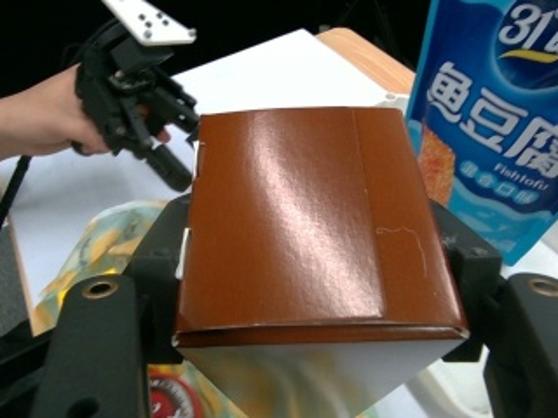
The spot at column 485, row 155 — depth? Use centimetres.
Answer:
approx. 29.3 centimetres
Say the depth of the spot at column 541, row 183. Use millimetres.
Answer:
approx. 276 millimetres
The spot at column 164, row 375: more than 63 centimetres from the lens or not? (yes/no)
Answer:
no
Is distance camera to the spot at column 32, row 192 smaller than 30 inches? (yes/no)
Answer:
yes
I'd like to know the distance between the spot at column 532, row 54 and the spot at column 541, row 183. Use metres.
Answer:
approx. 0.091 metres
